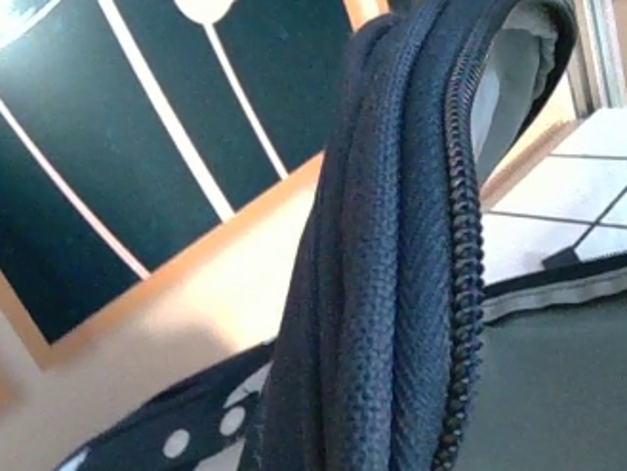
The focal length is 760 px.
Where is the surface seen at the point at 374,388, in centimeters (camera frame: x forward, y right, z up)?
(6.8, 0.6, -1.4)

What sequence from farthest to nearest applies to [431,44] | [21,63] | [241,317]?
[241,317] → [21,63] → [431,44]

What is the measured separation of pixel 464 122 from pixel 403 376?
0.100ft

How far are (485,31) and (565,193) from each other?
0.55 metres

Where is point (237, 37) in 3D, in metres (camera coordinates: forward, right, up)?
(0.506, -0.050, 0.131)

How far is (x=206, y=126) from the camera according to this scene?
497mm

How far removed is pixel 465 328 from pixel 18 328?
40.2 cm

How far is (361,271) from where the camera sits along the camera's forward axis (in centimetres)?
7.4

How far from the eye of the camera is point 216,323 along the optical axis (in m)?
0.51

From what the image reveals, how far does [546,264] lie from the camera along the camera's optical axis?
53.6 centimetres

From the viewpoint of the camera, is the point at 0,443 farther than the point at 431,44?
Yes

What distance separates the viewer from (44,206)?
0.43 meters

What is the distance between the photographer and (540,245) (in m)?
0.56

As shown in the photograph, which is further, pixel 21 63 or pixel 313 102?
pixel 313 102

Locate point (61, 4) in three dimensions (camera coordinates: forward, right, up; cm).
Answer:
(42.8, -14.0, 12.8)

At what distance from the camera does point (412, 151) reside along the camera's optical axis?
0.266ft

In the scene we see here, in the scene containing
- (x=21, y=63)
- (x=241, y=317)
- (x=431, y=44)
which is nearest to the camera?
(x=431, y=44)

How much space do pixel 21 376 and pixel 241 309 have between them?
0.15 m

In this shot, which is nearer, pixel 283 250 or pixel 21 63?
pixel 21 63

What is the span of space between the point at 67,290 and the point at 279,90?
7.87 inches

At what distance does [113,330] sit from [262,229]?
12.6 centimetres

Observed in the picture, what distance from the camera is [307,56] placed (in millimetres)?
546

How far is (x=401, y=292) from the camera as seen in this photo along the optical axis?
0.07 meters
